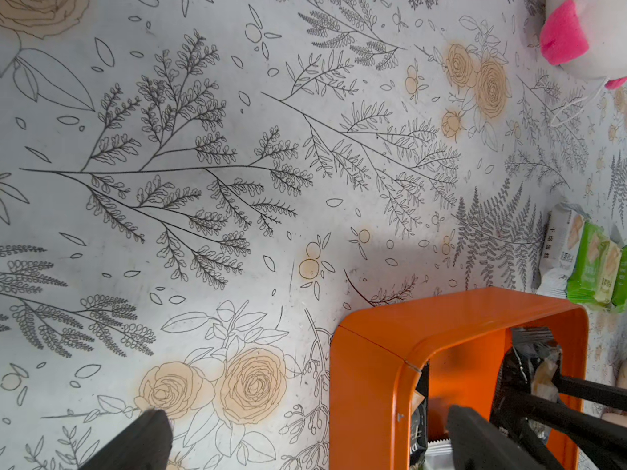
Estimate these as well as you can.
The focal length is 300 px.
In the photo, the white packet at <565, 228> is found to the right of the gripper.
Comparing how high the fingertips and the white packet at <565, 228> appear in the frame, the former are lower.
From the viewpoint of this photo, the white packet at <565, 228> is 27.7 centimeters away.
